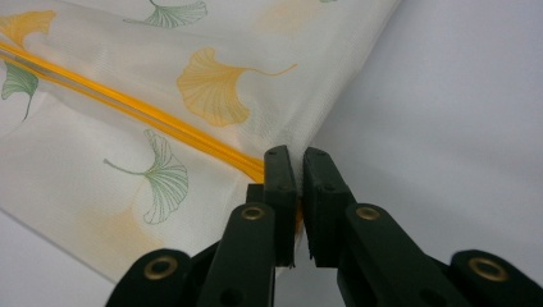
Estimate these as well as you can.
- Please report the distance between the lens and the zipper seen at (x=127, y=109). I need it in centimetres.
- Looks like 17.5 cm.
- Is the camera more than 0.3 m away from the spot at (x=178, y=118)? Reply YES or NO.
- NO
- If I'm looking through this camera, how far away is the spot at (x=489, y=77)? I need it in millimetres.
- It's 154 mm away.
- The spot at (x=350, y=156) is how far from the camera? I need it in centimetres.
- That's 15.4 cm.
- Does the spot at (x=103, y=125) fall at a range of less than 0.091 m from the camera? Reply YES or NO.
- NO
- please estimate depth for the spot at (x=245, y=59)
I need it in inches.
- The depth is 6.8 in.
